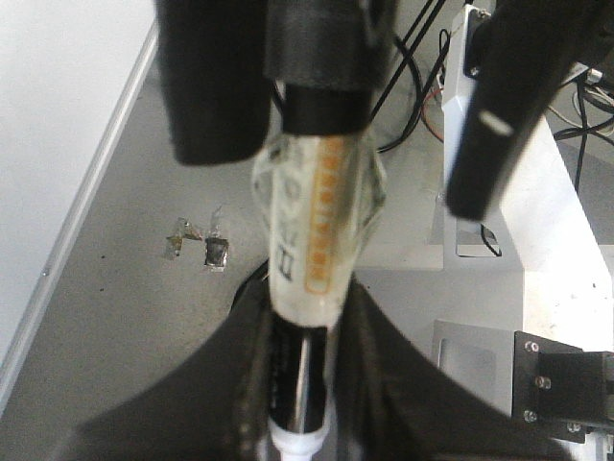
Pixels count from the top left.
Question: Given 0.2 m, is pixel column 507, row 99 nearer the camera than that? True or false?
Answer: true

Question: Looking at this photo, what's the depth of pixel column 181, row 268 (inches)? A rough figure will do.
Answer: Pixel column 181, row 268 appears at a camera distance of 41 in.

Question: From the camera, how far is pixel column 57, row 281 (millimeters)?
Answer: The depth of pixel column 57, row 281 is 357 mm.

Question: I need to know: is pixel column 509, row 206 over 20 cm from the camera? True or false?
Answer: true

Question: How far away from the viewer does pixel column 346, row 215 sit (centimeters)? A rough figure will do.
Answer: Looking through the camera, pixel column 346, row 215 is about 9 cm away.

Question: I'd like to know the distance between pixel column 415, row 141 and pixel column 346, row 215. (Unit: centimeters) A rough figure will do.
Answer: Straight-line distance, pixel column 415, row 141 to pixel column 346, row 215: 130 cm.

